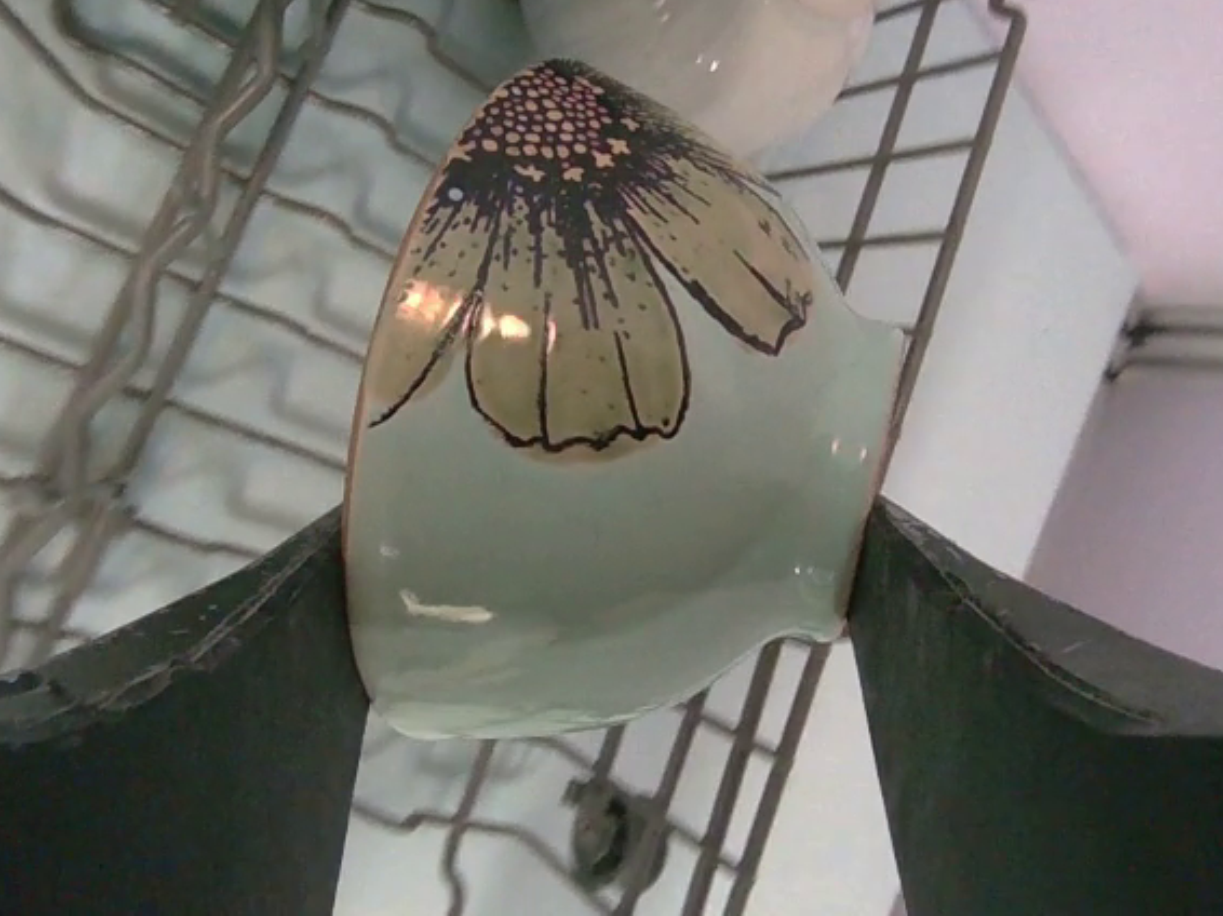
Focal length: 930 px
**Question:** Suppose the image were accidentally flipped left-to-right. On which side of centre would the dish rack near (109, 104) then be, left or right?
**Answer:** Right.

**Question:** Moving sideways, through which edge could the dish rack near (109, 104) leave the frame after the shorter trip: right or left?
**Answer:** Left.

